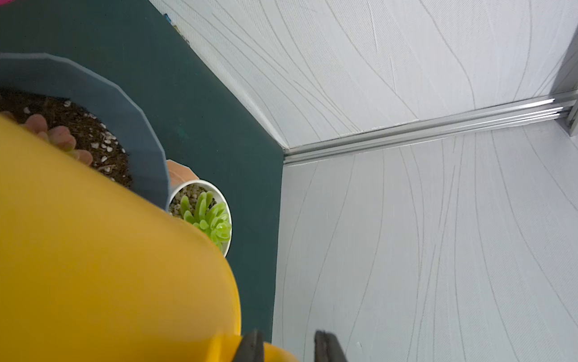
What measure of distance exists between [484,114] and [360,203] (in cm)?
28.3

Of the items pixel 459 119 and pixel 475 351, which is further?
pixel 459 119

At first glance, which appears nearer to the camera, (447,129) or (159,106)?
(159,106)

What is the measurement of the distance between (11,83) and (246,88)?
42.6cm

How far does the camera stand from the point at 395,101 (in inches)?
22.92

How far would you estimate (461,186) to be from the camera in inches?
22.99

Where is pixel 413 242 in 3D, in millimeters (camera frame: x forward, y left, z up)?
(584, -238, -109)

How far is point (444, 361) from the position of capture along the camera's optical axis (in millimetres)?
496

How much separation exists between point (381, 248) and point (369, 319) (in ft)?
0.413

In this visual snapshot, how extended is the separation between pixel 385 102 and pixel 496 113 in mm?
208

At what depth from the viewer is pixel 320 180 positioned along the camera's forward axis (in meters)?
0.725

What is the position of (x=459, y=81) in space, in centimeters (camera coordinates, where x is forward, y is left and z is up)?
(53.0, -29.7, 16.2)

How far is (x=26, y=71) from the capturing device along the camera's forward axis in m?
0.168

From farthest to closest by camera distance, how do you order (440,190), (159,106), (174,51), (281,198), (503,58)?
(281,198) → (440,190) → (503,58) → (174,51) → (159,106)

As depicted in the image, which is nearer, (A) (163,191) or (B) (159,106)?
(A) (163,191)

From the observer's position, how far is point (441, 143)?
0.630 meters

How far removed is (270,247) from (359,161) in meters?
0.272

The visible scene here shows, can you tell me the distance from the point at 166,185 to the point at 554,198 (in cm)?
61.2

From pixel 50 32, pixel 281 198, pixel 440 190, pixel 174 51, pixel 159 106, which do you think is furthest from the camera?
pixel 281 198

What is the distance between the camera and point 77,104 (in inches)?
8.20

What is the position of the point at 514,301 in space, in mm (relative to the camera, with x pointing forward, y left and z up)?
(489, -359, -179)

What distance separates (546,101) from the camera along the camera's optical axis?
54.8cm

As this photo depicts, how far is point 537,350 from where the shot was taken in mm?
457
